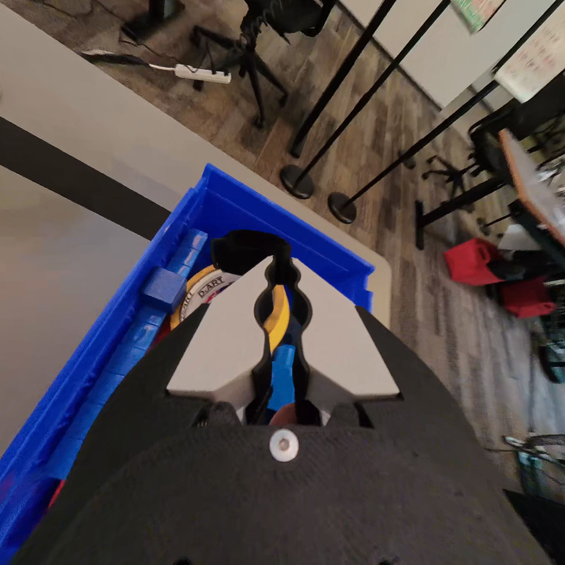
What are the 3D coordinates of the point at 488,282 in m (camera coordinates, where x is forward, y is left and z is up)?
(2.046, -1.779, 0.004)

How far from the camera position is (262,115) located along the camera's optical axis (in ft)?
4.781

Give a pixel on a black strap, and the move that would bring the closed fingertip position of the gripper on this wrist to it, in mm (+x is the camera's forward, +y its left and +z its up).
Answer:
[244, 252], offset (-1, 25, 5)

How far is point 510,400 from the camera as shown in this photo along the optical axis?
6.217ft

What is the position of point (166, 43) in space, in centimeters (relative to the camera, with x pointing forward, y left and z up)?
(137.0, 66.7, 138.3)

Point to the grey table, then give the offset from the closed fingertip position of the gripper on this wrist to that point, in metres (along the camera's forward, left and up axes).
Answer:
(61,244), offset (0.076, 0.214, 0.022)

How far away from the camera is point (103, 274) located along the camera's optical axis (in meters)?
0.238

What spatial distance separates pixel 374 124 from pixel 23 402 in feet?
9.756

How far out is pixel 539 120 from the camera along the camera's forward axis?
2.107m

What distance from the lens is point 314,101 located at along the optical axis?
1962mm

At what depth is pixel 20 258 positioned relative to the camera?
0.211 m

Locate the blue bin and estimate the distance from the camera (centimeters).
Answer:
(275, 211), 24.3 centimeters

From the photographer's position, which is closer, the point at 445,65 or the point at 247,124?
the point at 247,124

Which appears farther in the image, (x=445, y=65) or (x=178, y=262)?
(x=445, y=65)

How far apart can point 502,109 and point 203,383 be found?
10.524 ft

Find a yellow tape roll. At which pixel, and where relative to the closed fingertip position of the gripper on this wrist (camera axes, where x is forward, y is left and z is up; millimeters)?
[279, 315], offset (32, 2, -40)

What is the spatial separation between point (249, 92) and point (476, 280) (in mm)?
2320

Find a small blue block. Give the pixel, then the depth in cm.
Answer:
(163,289), 18.2 cm

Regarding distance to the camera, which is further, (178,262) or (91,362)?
(178,262)

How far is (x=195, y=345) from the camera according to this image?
77mm

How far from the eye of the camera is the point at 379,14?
1.128 m

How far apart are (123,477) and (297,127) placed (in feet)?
6.753
